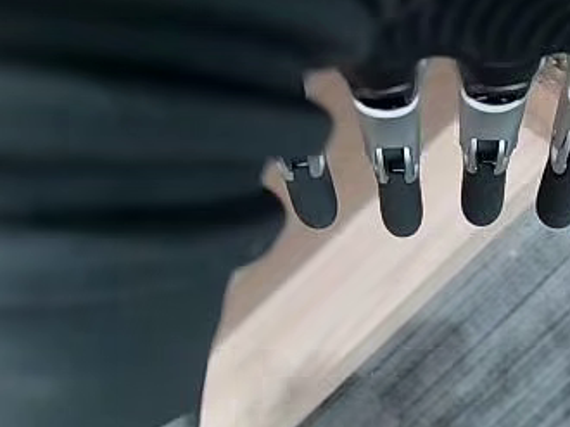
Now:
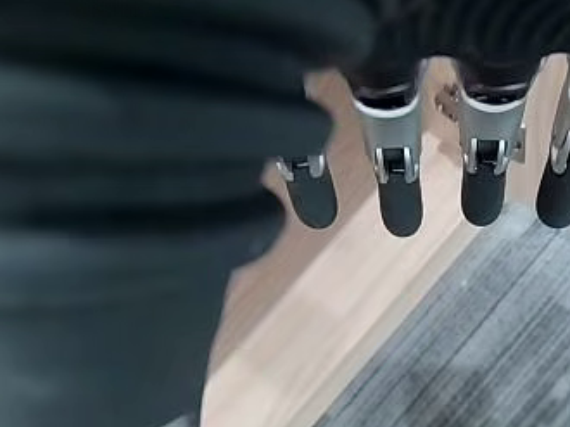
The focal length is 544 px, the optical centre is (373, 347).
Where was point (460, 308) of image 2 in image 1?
[507, 280]
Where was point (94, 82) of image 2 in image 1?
on the gripper
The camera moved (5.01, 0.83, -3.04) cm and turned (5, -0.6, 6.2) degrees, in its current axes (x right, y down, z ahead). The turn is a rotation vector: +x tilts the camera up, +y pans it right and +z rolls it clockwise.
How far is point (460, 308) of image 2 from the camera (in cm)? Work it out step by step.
In image 1: (507, 280)
Lens distortion: small
Corrected for the turn = (507, 280) rotated by (-5, 0.6, -6.2) degrees = (507, 313)
Disparity in x = 507 - 460 = 47 px
Pixels from centre = 507 - 373 = 134 px
Depth = (focal length * move right - pixels from centre * move ahead) / disparity = (544 * 5.01 - 134 * (-3.04)) / 47 = (2725.44 - (-407.36)) / 47 = 3132.8 / 47 = 66.7 cm
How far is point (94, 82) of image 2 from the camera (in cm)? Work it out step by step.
In image 1: it moves with the camera, so can't triangulate
Depth by eye ~ 4.3 cm
